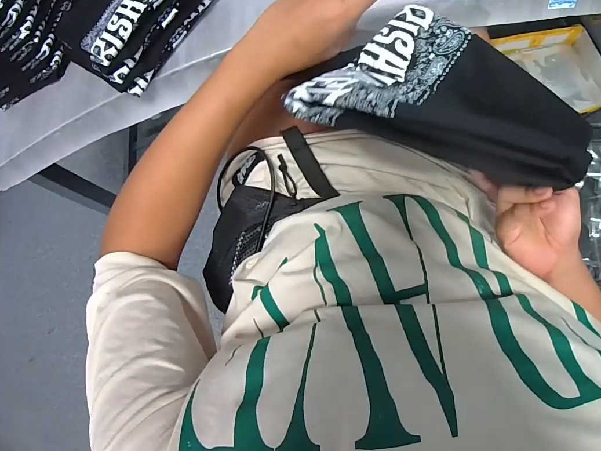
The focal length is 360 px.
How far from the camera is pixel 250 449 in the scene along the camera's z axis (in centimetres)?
17.5

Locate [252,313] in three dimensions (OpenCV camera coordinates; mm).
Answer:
(-48, 84, 335)

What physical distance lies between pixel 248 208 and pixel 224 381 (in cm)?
24.1

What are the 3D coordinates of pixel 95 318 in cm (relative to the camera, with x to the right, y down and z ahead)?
(-18.3, 8.4, 26.7)

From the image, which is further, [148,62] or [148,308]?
[148,62]

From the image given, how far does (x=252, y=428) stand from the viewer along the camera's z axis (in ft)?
0.608

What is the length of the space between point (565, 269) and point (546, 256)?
28 millimetres

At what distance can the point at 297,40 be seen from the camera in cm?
29.4

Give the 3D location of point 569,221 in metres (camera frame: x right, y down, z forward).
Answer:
(0.259, 0.004, 0.276)

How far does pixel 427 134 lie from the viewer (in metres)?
0.251

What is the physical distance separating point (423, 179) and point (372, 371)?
0.253 m

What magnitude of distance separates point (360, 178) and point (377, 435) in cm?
29.1

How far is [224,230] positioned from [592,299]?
17.42 inches

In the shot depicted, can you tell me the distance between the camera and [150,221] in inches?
12.91

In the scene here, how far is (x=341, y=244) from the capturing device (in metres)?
0.321

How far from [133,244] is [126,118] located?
0.270 meters

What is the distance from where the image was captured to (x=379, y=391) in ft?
0.659

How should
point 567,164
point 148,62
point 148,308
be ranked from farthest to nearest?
point 148,62 → point 148,308 → point 567,164

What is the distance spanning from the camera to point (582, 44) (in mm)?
863

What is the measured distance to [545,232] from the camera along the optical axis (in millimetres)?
295

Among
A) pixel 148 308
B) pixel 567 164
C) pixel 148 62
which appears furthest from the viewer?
pixel 148 62

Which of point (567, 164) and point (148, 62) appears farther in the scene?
point (148, 62)
